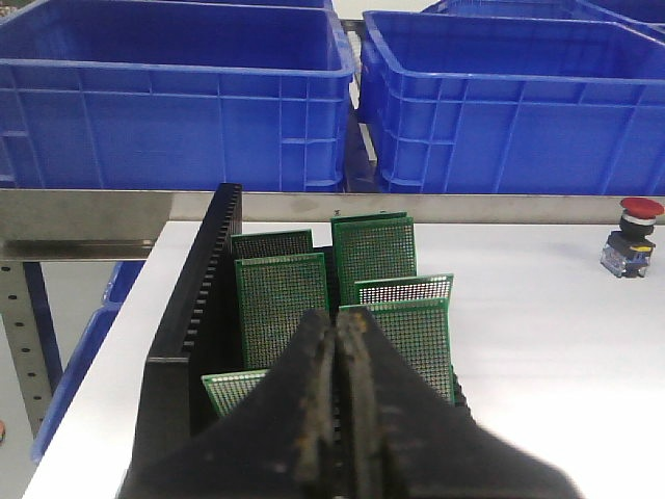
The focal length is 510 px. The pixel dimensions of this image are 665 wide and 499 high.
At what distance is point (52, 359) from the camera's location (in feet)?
2.803

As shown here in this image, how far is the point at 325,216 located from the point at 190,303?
0.345 m

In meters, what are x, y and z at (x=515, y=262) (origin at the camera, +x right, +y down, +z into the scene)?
(0.196, 0.039, 0.549)

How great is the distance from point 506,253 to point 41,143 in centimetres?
52.3

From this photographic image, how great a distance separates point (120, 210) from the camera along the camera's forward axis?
1.956 feet

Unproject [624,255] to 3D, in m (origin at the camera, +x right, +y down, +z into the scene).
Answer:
(0.292, 0.029, 0.515)

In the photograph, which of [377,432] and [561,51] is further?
[561,51]

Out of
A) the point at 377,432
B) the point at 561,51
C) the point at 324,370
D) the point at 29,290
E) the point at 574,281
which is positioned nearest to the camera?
the point at 377,432

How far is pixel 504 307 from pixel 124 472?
0.334 metres

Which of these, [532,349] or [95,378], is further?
[532,349]

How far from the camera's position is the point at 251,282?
341 millimetres

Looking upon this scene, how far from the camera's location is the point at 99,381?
364mm

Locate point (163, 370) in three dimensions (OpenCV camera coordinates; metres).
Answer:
(-0.081, 0.069, 0.244)

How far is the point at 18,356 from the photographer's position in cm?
82.1

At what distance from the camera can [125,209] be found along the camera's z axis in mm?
596

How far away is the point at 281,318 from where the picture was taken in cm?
34.3

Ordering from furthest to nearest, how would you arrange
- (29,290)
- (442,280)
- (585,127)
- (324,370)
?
1. (29,290)
2. (585,127)
3. (442,280)
4. (324,370)

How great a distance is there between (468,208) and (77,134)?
1.498 feet

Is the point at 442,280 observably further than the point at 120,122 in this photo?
No

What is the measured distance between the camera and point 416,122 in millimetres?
575

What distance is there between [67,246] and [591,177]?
64.7 cm

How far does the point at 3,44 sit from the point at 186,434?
0.587m

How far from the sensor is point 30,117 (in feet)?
1.771
